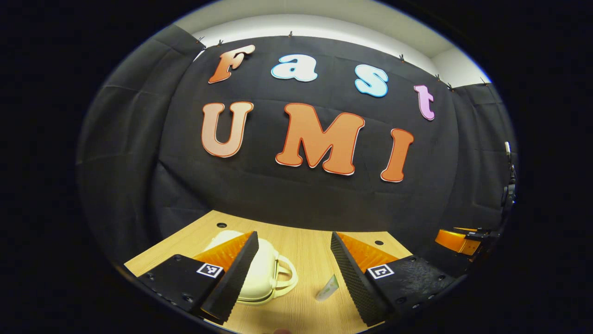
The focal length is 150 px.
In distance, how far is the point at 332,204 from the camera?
2.522 feet

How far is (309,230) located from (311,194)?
0.898 ft

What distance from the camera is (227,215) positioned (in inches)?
33.26

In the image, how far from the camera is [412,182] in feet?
2.398

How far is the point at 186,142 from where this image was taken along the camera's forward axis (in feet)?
2.473

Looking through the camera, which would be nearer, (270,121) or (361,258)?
(361,258)

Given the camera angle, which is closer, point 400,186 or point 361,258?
point 361,258

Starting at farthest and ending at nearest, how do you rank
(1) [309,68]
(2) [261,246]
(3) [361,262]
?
1. (1) [309,68]
2. (2) [261,246]
3. (3) [361,262]

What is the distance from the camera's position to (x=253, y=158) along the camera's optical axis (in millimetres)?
748

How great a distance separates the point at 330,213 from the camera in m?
0.784

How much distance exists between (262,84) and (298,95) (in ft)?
0.709

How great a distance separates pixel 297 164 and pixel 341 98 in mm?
456

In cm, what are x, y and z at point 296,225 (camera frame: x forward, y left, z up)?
(81.7, -0.5, -37.3)

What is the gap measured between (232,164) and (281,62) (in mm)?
734

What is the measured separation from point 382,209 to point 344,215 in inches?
9.80

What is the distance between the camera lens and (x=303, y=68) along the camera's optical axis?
0.637m

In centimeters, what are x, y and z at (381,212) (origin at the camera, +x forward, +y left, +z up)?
(76.9, -52.7, -29.9)

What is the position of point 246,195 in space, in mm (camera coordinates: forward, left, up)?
(791, 277, -167)

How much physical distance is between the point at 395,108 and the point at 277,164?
782mm

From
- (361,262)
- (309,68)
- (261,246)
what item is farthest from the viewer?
(309,68)

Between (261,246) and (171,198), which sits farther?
(171,198)

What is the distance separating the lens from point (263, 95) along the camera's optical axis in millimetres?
676

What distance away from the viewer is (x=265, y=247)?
437 mm
